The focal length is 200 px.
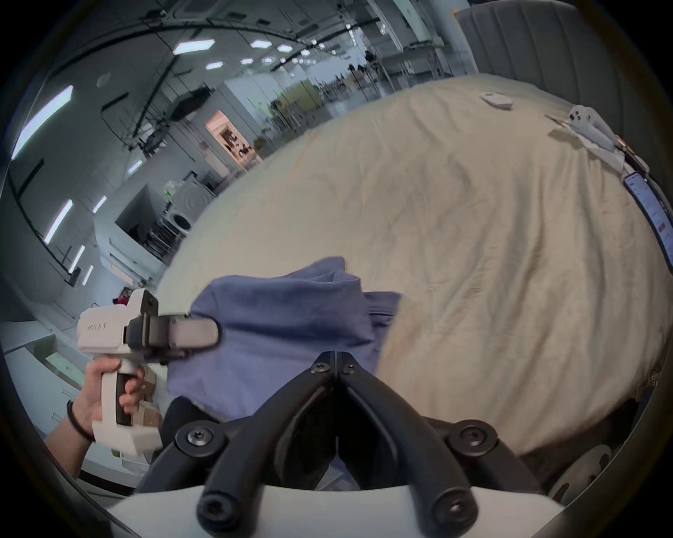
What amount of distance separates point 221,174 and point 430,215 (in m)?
8.430

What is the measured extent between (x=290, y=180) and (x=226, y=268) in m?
0.277

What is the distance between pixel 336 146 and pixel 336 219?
12.85 inches

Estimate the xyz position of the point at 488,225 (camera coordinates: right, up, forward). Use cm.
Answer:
(15.1, 4.4, 15.8)

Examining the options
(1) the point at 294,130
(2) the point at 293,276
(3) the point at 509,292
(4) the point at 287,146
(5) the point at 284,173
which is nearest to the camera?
(3) the point at 509,292

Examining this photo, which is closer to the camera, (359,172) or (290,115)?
(359,172)

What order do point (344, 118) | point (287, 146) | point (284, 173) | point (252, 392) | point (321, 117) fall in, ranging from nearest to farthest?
point (252, 392) → point (284, 173) → point (344, 118) → point (287, 146) → point (321, 117)

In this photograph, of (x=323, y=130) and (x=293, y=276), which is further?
(x=323, y=130)

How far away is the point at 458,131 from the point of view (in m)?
0.263

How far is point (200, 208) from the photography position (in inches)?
92.45

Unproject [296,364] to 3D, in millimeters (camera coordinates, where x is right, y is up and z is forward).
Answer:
(-37, -87, 167)

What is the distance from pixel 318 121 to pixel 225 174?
4604mm

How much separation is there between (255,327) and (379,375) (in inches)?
5.49

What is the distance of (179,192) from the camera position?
80.71 inches

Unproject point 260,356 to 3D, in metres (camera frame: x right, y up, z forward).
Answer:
(-0.081, -0.093, 0.189)

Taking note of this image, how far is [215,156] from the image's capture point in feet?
19.356

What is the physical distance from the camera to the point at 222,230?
57.5 centimetres

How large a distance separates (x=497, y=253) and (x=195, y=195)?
322.2 cm

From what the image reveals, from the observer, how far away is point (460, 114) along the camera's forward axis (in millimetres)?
296

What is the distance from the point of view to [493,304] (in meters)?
0.123

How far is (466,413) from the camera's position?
9.3cm

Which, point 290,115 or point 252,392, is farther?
point 290,115

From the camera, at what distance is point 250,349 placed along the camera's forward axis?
19.8 cm
